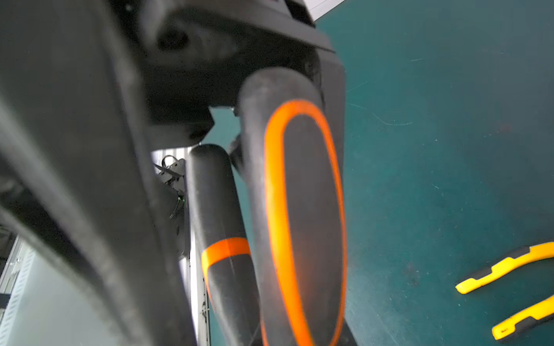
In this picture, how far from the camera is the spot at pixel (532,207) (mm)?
About 241 mm.
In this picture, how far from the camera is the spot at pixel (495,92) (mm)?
About 319 mm.
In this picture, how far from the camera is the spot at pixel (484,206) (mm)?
About 262 mm.
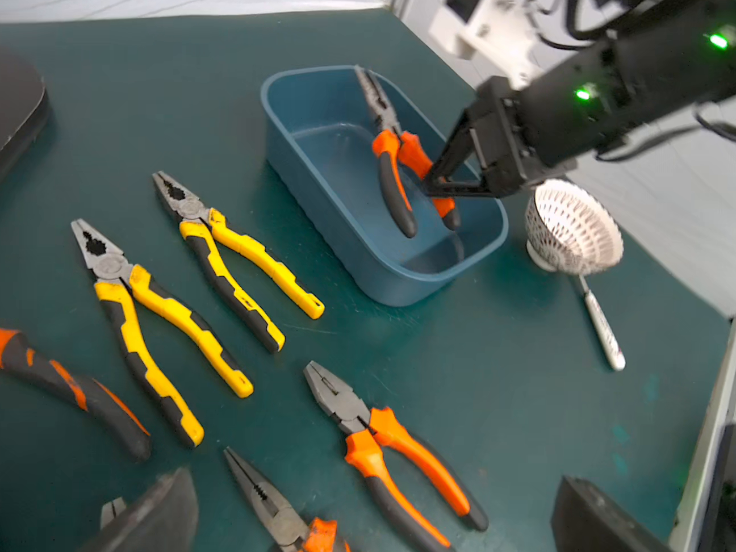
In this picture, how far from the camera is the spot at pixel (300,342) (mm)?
About 299 mm.
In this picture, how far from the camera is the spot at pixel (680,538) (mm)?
About 312 mm.
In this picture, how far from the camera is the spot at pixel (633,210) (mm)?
About 573 mm.
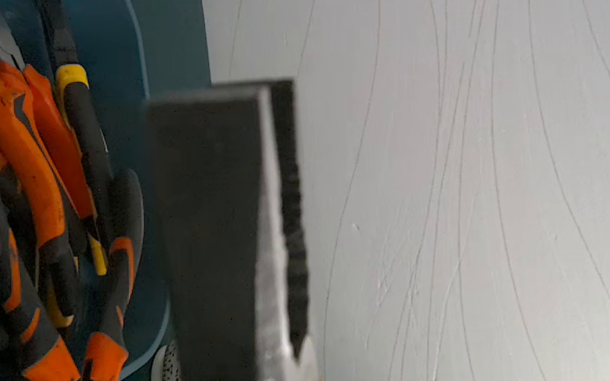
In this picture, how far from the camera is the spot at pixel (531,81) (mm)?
About 595 mm.
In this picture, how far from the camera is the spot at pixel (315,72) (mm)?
About 700 mm.
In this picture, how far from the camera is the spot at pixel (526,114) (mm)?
About 595 mm.
